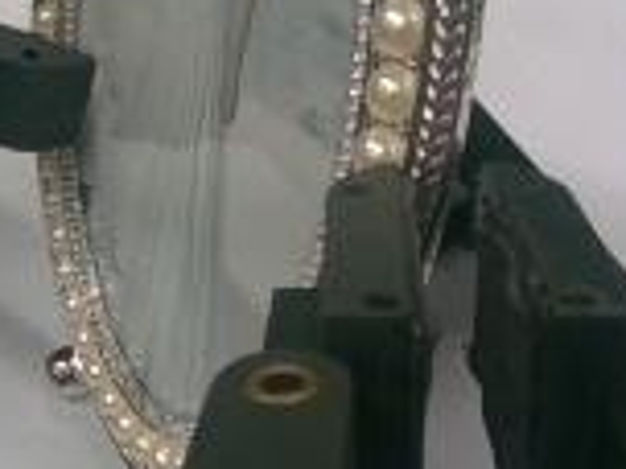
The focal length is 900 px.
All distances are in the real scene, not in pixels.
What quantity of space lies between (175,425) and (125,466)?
0.102 feet

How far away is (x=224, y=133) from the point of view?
166 millimetres

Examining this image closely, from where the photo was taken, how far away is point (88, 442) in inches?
8.10

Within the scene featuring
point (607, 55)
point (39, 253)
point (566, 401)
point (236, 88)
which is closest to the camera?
point (566, 401)

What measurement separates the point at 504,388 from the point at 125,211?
0.122 meters

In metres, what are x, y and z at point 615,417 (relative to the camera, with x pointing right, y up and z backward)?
(0.025, -0.015, -0.073)

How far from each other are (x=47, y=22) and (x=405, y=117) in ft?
0.396

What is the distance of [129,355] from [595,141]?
14.8cm

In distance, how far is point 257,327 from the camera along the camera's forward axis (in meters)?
0.153

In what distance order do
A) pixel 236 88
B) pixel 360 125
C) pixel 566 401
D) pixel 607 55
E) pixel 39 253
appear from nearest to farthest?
pixel 566 401 < pixel 360 125 < pixel 236 88 < pixel 39 253 < pixel 607 55

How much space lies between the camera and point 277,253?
149mm

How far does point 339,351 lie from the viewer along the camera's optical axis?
74mm

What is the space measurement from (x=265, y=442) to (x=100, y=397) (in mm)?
135

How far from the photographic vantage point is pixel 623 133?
0.260m

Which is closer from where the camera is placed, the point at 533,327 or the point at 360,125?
the point at 533,327

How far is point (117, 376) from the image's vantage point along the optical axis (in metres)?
0.190

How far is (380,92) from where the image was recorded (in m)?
0.116

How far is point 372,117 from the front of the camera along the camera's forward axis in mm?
118

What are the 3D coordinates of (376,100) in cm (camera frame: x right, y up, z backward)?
(0.9, 1.8, -11.7)

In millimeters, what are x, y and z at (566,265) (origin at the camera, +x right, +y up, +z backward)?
(23, -3, -81)

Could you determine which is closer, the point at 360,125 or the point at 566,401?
the point at 566,401

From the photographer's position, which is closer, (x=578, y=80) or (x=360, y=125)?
(x=360, y=125)
